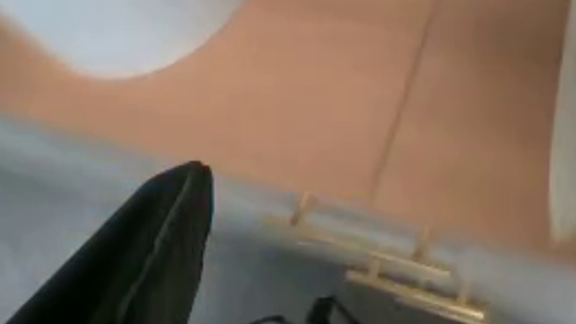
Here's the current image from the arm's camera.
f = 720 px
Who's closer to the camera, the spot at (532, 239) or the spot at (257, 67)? the spot at (532, 239)
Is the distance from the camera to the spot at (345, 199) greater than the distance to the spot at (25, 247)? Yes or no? no
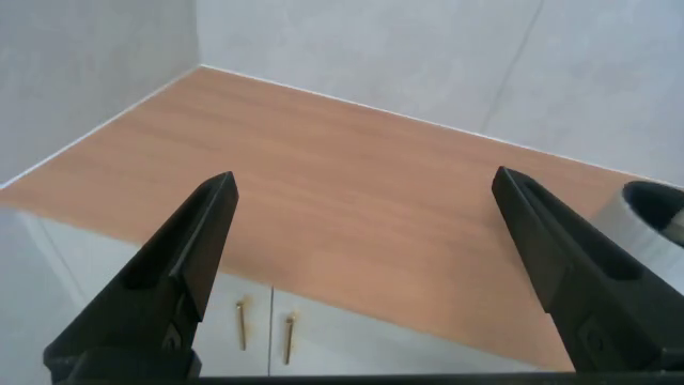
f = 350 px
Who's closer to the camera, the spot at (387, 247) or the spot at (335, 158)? the spot at (387, 247)
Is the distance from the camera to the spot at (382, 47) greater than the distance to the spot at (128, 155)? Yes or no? yes
